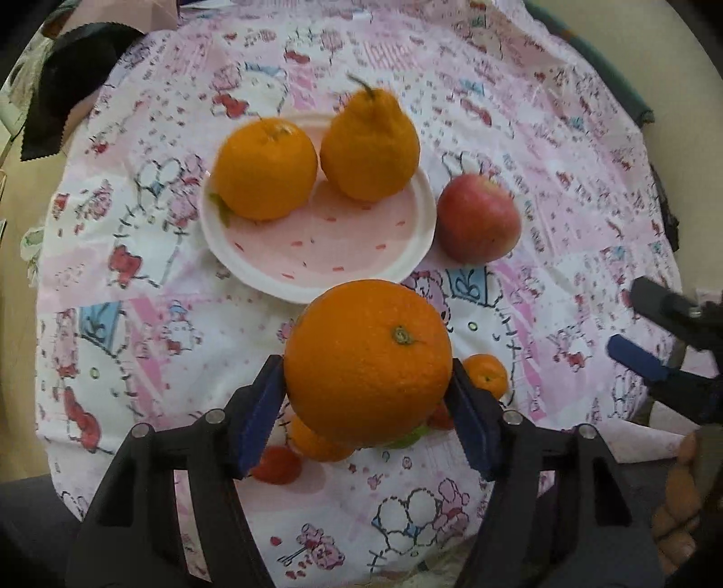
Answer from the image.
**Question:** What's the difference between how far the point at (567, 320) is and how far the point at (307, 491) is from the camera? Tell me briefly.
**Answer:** Around 0.096 m deeper.

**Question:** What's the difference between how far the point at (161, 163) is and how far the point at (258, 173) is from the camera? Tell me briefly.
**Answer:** Around 0.034 m deeper.

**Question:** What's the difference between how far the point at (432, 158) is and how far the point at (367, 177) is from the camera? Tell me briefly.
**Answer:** Around 0.089 m deeper.

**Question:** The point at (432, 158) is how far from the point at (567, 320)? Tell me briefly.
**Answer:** About 0.239 m.

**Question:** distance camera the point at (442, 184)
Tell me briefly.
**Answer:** Estimated at 0.277 m.

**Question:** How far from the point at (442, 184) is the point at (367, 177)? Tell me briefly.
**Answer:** About 0.121 m apart.

